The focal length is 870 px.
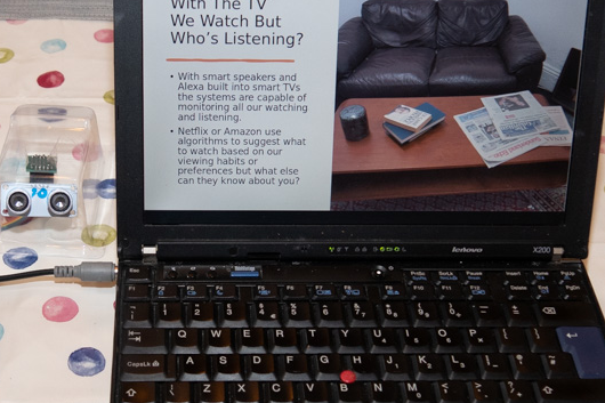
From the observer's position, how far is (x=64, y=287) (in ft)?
2.24

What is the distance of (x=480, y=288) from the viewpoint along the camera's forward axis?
0.67 m

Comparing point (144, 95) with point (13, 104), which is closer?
point (144, 95)

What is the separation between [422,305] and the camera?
64cm

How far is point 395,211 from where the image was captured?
0.68 metres

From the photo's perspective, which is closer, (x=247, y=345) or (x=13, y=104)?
(x=247, y=345)

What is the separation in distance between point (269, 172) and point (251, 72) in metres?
0.08

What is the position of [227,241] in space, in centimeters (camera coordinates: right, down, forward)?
(-6, 3, 67)

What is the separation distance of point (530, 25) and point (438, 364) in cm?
26

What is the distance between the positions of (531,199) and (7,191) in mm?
420

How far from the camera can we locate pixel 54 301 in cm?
67

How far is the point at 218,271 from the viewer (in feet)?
2.14

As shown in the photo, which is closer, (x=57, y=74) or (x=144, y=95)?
(x=144, y=95)

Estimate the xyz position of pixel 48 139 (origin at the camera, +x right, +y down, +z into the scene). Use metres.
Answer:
(-0.23, -0.06, 0.79)

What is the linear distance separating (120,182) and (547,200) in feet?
1.08

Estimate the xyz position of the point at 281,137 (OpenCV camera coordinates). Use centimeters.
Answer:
(-2, -5, 66)

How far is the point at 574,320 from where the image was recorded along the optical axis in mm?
652

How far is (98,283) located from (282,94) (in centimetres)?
21

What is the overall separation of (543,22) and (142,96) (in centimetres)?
30

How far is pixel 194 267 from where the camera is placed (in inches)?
25.7

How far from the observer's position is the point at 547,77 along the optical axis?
67 centimetres
